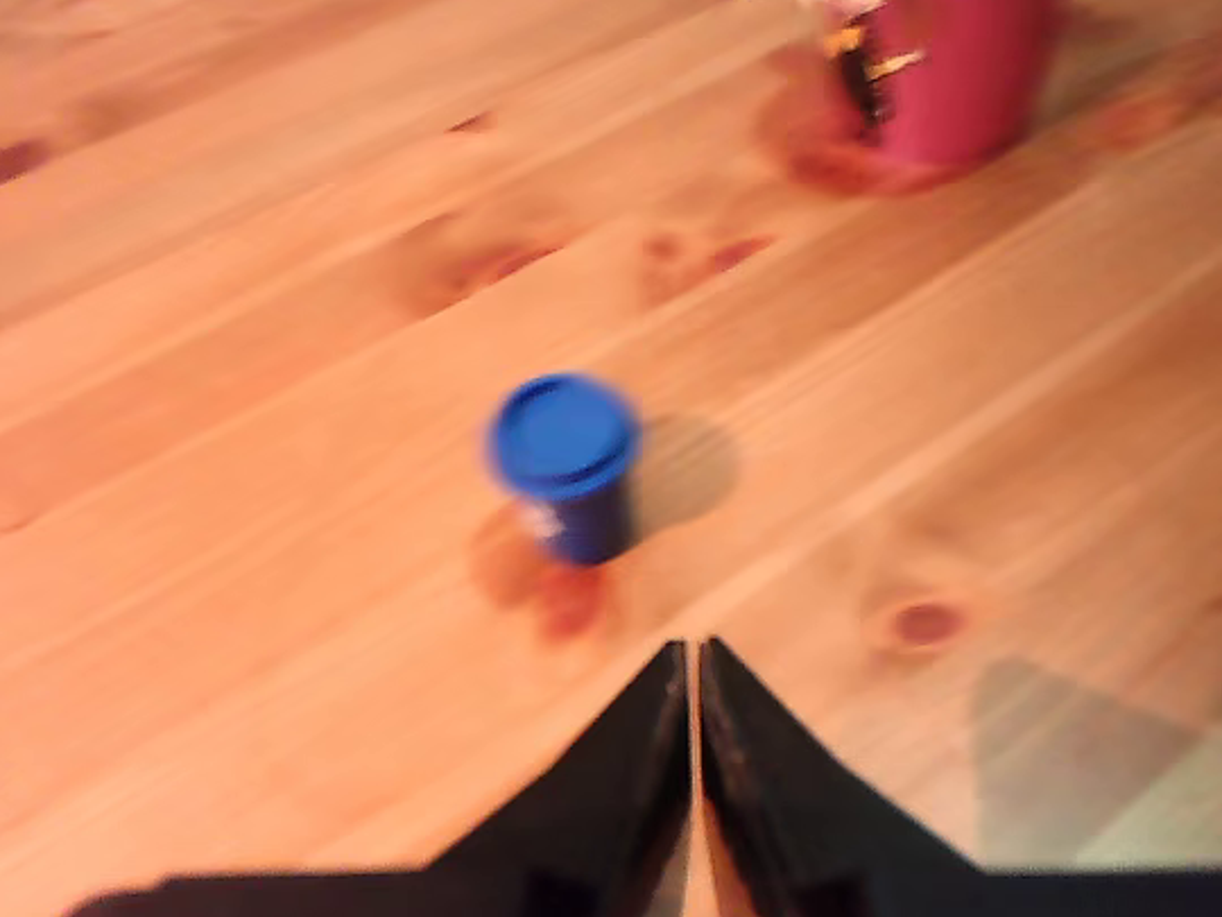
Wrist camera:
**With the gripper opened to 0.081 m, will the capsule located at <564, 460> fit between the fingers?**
Yep.

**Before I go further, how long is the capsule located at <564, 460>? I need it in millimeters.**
48 mm.

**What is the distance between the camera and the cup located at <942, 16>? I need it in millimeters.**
308 mm.

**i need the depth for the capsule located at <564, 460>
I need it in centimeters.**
23.3 cm.

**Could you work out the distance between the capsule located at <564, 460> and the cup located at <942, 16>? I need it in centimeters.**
18.6 cm.

